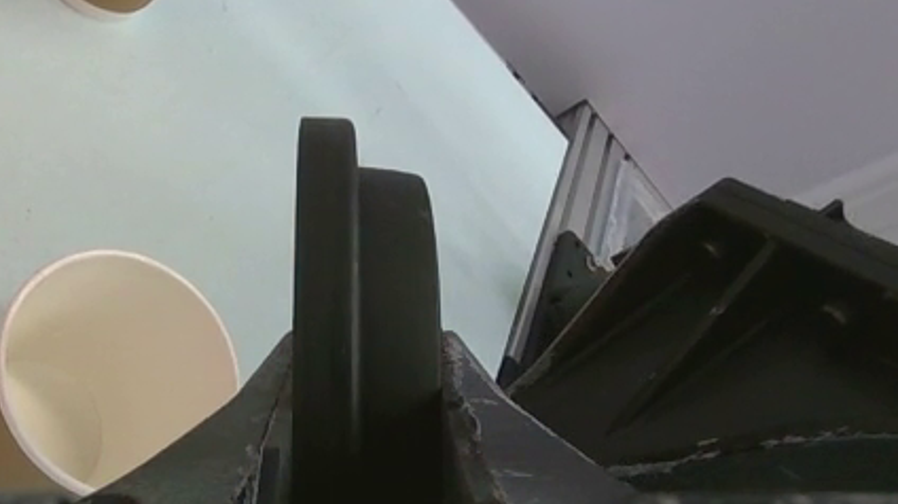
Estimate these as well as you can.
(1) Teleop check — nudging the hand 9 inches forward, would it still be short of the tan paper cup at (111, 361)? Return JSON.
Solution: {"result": false}
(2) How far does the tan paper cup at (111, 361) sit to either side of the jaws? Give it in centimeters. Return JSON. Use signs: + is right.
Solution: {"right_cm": -10.9}
